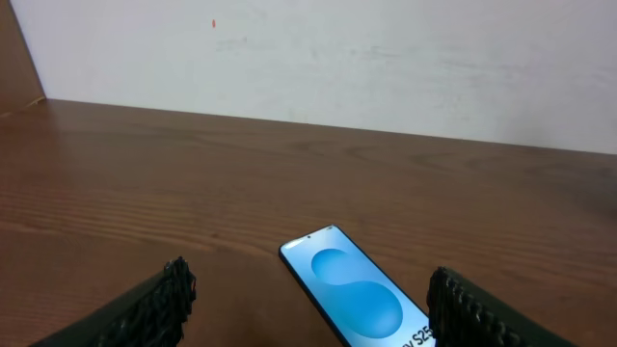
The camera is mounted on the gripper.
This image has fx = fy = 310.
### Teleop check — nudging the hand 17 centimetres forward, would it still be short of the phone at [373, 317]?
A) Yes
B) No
B

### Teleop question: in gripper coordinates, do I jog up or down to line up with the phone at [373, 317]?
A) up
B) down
B

